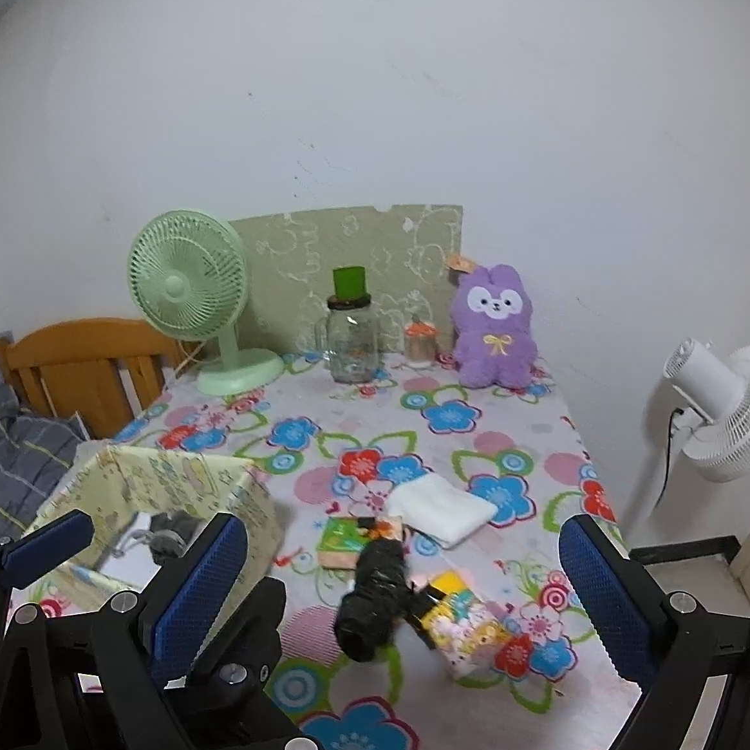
Given the purple plush located at (x=496, y=351) and the white cloth located at (x=428, y=501), the object that is smaller in reality is the white cloth.
Vertical direction of the white cloth located at (x=428, y=501) from the purple plush located at (x=496, y=351) in the frame: down
In distance from the camera, the purple plush located at (x=496, y=351) compared with the white cloth located at (x=428, y=501) is farther.
the way the purple plush located at (x=496, y=351) has to move sideways to be horizontally centred in the shot: left.
